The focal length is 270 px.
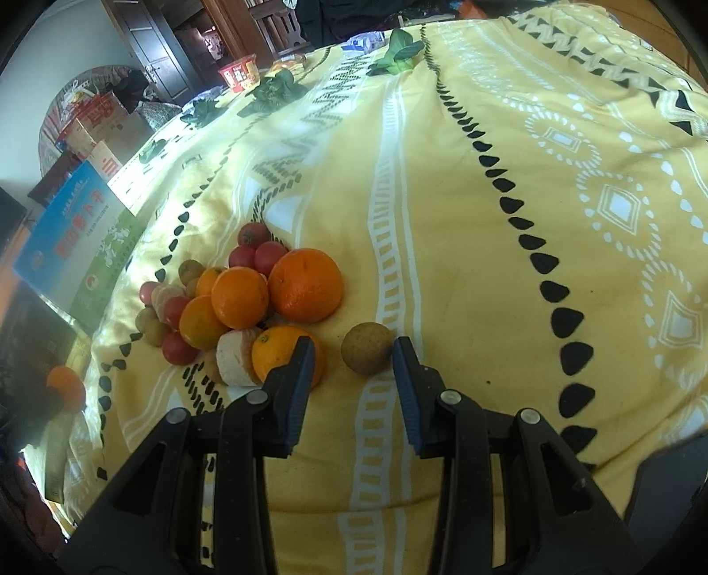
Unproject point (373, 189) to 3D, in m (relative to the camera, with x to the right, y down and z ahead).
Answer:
(0.018, -0.068, 0.193)

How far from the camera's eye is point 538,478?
0.134 feet

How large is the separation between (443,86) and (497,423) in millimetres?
368

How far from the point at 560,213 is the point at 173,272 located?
12.64 inches

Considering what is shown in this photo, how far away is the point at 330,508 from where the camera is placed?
0.285 ft

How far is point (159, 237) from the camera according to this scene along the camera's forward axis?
10.29 inches

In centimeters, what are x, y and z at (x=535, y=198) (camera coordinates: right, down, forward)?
(12.3, -5.5, 14.4)

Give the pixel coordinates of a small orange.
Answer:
(283, 356)

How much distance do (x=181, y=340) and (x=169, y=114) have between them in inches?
82.08

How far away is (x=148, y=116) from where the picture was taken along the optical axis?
1.23 m

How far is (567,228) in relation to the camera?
123mm

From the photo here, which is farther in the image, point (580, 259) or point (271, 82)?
point (271, 82)

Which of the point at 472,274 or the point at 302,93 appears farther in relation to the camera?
the point at 302,93

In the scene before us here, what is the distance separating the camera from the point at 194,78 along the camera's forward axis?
5.748 ft

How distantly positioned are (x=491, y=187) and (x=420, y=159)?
0.07 meters

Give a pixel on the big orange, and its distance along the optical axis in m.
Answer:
(306, 292), 0.139 m

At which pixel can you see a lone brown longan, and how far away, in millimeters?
(365, 346), 120 millimeters

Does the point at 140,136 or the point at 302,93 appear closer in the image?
the point at 302,93

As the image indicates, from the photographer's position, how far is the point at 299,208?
202 mm

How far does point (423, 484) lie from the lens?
8.2cm
